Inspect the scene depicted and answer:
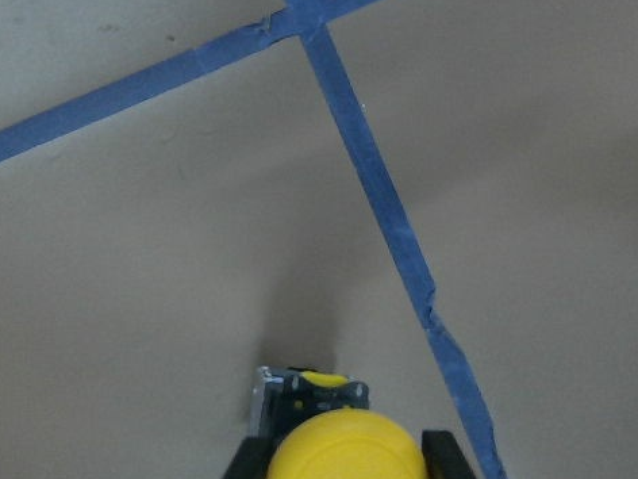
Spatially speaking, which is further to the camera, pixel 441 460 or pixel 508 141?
pixel 508 141

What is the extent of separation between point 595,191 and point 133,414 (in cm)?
17.8

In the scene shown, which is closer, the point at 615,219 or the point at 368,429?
the point at 368,429

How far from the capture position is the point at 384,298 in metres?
0.219

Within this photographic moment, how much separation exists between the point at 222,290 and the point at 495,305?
95 mm

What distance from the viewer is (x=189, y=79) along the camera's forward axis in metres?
0.215

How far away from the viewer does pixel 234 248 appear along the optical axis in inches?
8.53

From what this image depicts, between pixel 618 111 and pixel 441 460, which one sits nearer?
pixel 441 460

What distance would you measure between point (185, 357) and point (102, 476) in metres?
0.051

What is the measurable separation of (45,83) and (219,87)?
0.060 metres

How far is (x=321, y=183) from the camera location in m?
0.217

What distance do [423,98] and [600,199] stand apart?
0.070 meters

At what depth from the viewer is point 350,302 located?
0.716ft

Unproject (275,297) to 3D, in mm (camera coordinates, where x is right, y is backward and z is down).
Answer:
(-15, -217, 20)

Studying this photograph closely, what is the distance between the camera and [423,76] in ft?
0.715

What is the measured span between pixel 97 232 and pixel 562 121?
0.541ft

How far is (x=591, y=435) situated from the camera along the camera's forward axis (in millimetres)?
222

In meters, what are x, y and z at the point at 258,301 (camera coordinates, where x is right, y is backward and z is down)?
(-0.021, -0.217, 0.021)

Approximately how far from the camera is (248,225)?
217 millimetres

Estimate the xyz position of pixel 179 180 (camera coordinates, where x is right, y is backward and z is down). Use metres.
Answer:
(-0.048, -0.216, -0.020)

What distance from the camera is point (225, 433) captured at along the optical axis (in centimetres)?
21.7
